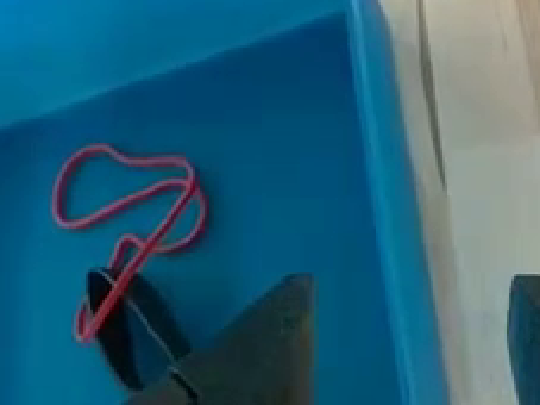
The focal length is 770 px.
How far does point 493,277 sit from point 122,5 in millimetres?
166

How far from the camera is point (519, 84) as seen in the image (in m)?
0.25

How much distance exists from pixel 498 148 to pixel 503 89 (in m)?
0.02

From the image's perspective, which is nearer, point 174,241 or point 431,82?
point 431,82

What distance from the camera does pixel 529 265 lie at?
229mm

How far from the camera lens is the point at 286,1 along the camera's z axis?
0.941 feet

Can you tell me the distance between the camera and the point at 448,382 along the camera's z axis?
0.23m

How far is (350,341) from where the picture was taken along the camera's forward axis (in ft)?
0.81

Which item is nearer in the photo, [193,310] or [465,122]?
[465,122]

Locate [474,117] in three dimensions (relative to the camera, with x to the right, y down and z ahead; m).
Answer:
(0.069, -0.028, 0.253)

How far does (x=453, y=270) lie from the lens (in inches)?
9.45

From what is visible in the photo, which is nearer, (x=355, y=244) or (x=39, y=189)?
(x=355, y=244)

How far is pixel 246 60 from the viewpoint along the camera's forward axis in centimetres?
30.4

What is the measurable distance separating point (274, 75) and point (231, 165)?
0.04 metres

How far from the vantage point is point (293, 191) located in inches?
10.83

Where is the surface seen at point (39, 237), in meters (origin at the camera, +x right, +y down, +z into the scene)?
(-0.093, 0.014, 0.324)

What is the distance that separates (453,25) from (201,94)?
10.2cm

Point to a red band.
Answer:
(129, 203)
